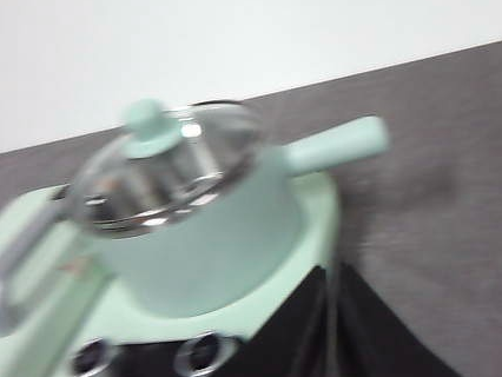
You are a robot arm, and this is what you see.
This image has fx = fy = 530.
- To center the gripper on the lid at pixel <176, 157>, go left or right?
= left
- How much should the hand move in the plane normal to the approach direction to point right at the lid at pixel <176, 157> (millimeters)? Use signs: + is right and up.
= [-110, -67]
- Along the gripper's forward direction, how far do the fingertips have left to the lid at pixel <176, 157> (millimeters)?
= 250
